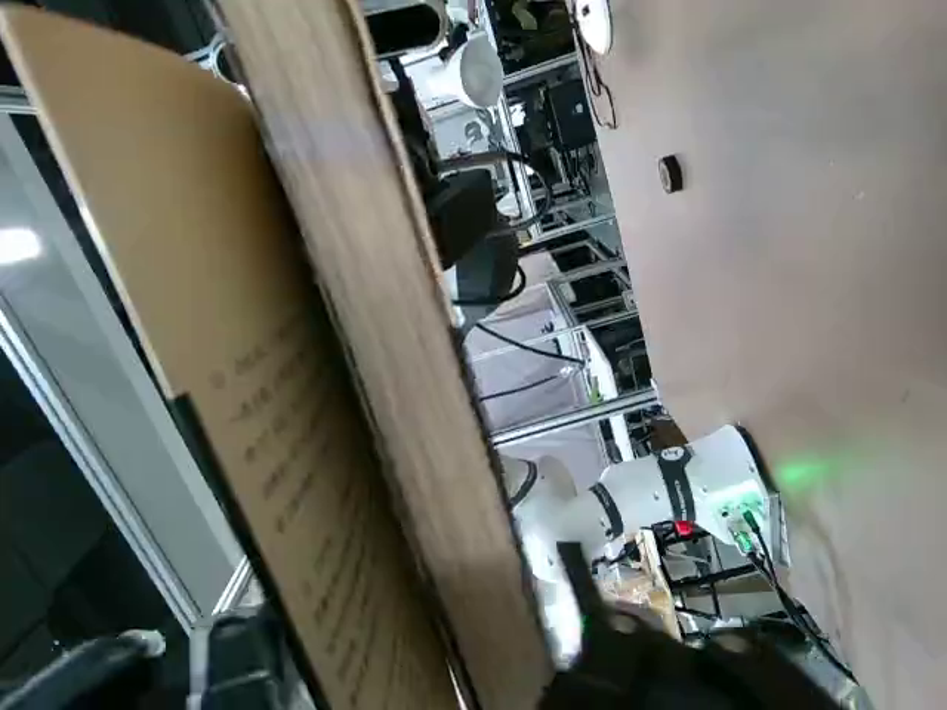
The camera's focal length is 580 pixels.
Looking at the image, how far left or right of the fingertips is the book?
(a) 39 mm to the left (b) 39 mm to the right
(a)

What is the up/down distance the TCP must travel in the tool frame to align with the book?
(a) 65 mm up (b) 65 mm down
(a)

